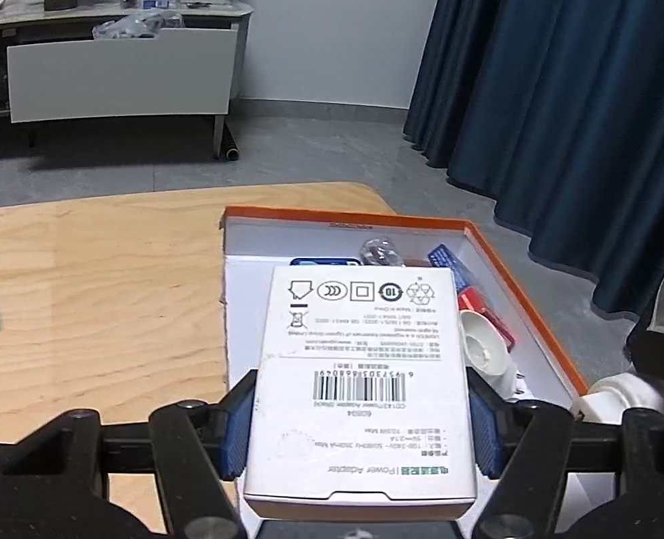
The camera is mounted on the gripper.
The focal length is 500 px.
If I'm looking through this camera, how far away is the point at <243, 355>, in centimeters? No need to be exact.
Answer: 34 centimeters.
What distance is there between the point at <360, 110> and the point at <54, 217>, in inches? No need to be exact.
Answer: 64 inches.
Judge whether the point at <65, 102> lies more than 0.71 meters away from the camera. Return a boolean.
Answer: True
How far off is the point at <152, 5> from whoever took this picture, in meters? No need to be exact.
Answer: 1.18 meters.
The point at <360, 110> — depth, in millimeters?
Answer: 1921 millimeters.
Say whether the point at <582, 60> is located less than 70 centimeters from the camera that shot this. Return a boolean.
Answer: False
